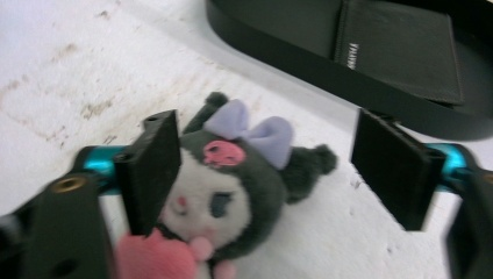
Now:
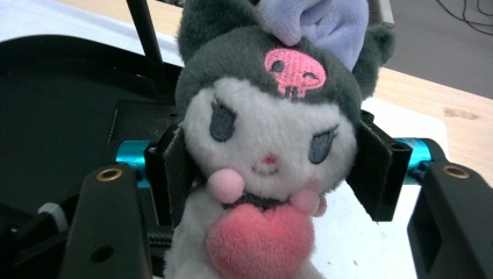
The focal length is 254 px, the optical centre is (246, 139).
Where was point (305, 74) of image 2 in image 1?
moved
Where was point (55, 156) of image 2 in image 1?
[291, 30]
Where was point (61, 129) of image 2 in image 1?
[291, 14]
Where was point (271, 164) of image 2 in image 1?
moved
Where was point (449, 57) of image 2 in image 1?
out of view
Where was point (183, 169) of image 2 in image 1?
on the gripper
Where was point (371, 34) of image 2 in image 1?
moved
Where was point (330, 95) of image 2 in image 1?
moved
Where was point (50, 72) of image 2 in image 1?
out of view
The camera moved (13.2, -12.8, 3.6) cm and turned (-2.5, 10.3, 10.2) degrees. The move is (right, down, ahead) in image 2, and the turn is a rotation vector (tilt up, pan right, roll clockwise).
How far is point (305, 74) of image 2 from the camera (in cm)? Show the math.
Same point in image 1: it moved, so can't triangulate
Depth by eye ≈ 8.3 cm
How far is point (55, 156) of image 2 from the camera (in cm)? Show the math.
Same point in image 1: (291, 30)
Lens distortion: small
Corrected for the turn = (291, 30) rotated by (2.5, -10.3, -10.2) degrees = (224, 15)
Disparity in x = 224 - 55 = 169 px
Pixels from centre = 224 - 246 = -22 px
Depth = (focal length · move right - pixels from centre · move ahead) / disparity = (254 · 13.2 - (-22) · 3.6) / 169 = (3352.8 - (-79.2)) / 169 = 3432 / 169 = 20.3 cm
